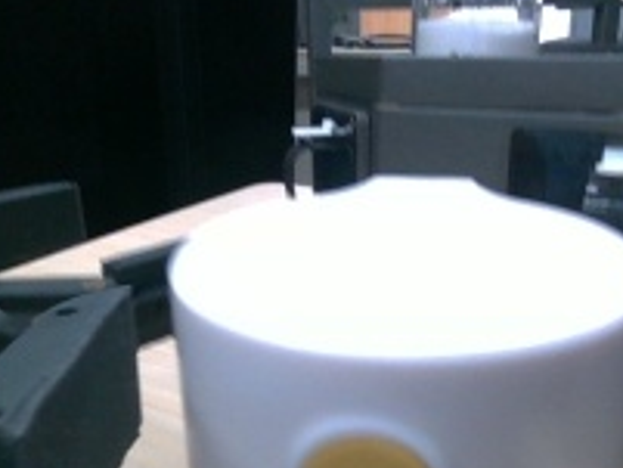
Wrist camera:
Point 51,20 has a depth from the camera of 1.5 m.
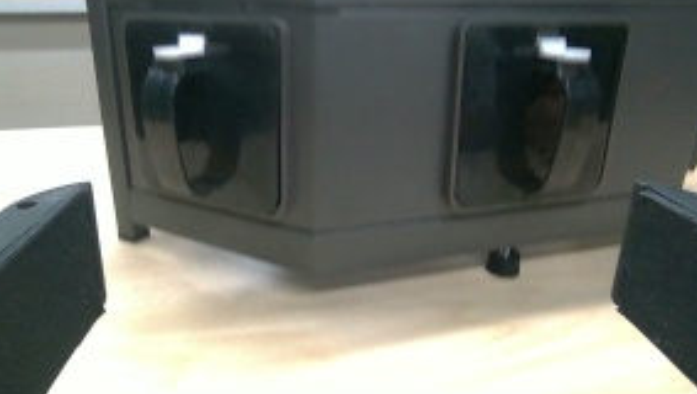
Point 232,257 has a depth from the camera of 0.2 m.
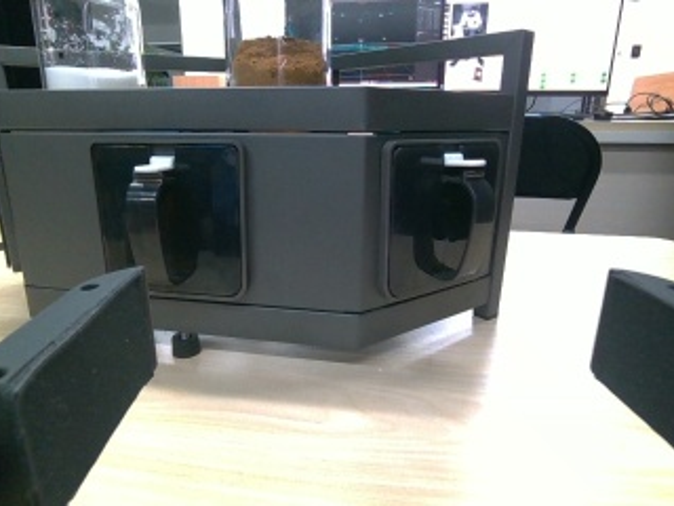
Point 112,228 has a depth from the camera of 0.2 m.
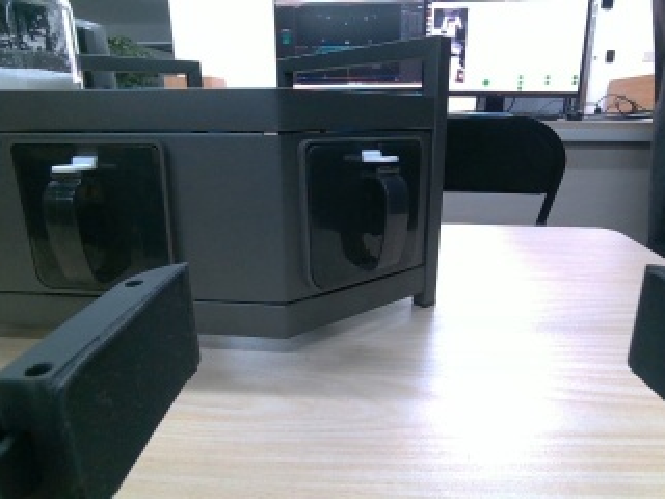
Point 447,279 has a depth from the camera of 0.3 m.
